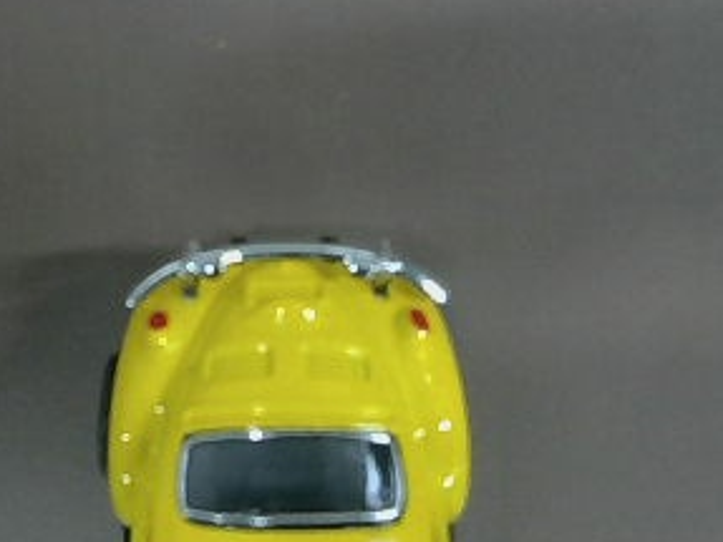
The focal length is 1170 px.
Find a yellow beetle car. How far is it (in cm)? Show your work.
Location: (285, 424)
Edges: (127, 538), (449, 538)
Span in the image = 449 − 127 = 322 px
True span ≈ 4.0 cm
Depth = focal length × true span ÷ span in the image = 1170 × 4.0 ÷ 322 = 14.5 cm
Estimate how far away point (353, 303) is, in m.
0.15
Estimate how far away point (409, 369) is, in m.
0.15
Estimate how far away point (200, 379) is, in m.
0.14
